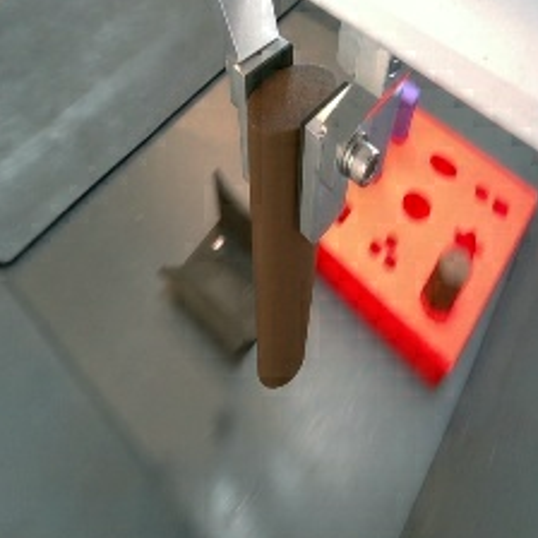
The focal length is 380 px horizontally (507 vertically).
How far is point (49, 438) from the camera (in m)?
0.339
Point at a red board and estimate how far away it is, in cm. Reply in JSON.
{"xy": [435, 193], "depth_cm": 46.3}
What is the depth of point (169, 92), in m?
0.579
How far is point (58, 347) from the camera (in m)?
0.426
